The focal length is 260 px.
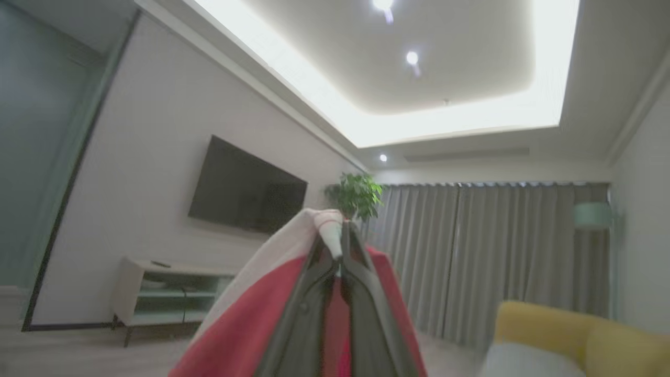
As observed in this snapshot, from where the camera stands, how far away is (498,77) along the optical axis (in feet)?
7.254

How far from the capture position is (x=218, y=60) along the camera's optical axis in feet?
7.209

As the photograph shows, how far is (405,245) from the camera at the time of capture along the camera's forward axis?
3.820 m

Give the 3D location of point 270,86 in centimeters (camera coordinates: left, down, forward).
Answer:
(66.1, -125.4, 260.2)

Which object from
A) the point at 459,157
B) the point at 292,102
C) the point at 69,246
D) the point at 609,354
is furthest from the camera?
the point at 459,157

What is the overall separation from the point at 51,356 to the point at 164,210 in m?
1.071

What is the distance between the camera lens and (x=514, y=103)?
2460mm

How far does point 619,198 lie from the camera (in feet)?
7.825

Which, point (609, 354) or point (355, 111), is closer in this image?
point (609, 354)

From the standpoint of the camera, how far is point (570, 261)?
8.879ft

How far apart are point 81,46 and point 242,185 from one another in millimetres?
1547

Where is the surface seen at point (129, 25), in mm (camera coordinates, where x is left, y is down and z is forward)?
(1439, -1285, 1712)

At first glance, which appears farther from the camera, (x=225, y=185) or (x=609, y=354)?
(x=225, y=185)

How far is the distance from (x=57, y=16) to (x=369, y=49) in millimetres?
2332

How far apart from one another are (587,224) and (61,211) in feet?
13.391

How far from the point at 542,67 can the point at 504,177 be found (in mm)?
1535

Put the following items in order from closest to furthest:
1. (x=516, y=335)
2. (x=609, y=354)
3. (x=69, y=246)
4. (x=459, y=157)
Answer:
(x=609, y=354) → (x=69, y=246) → (x=516, y=335) → (x=459, y=157)

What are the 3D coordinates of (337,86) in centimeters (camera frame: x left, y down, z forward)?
(-1.9, -135.7, 282.3)

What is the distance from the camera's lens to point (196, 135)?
2.132m

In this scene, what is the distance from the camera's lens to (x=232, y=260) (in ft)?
8.046

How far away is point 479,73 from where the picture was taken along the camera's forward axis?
7.267 ft

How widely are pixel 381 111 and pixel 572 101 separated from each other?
1.782 meters
